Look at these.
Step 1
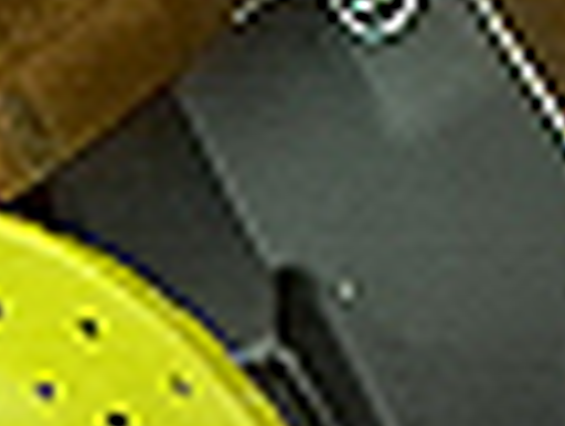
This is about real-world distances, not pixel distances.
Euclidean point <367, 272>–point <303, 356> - 8 cm.
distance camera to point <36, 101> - 114 cm.
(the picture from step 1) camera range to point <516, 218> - 63 cm.
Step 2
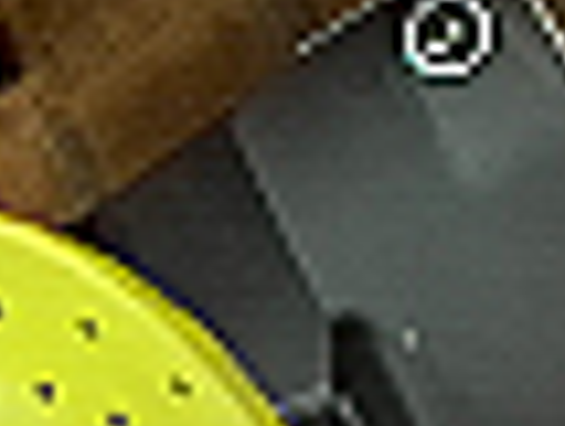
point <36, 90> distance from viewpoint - 115 cm.
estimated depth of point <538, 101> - 62 cm.
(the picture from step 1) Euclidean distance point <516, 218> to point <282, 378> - 20 cm.
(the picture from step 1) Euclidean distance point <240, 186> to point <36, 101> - 51 cm.
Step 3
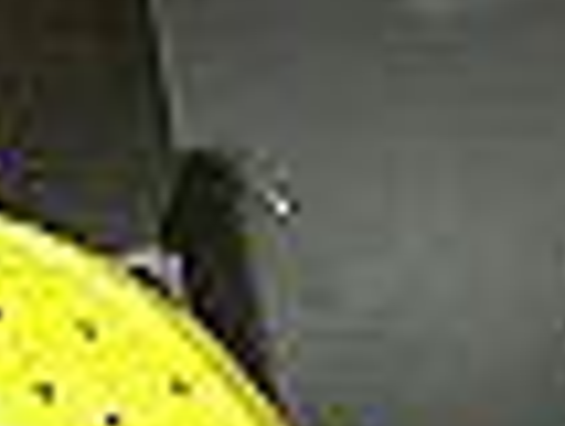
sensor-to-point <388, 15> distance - 46 cm.
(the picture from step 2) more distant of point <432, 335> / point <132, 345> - Point <432, 335>.
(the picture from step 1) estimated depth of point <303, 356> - 69 cm.
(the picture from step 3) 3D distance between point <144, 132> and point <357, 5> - 12 cm.
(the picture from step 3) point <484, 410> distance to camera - 42 cm.
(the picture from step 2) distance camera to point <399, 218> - 66 cm.
